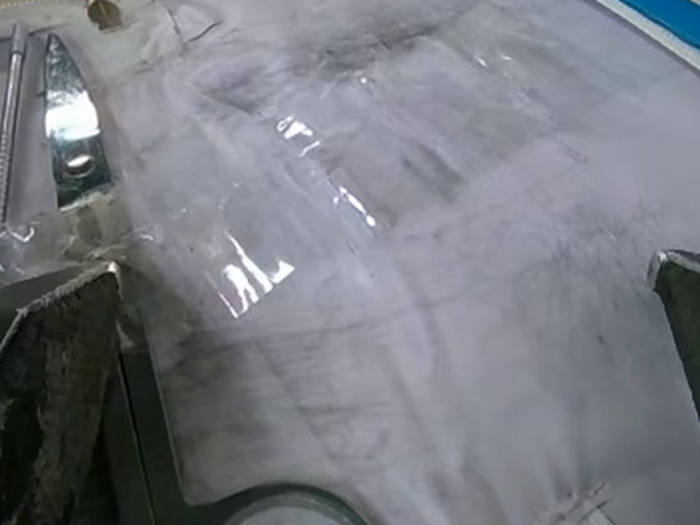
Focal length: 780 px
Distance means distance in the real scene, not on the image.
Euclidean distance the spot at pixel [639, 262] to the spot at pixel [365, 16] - 3 inches.
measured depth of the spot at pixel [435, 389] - 4 inches.
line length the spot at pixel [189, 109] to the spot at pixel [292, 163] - 1 inch.
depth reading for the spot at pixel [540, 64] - 5 inches.
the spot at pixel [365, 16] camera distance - 6 inches.
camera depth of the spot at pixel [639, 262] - 4 inches.
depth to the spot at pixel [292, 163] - 5 inches.
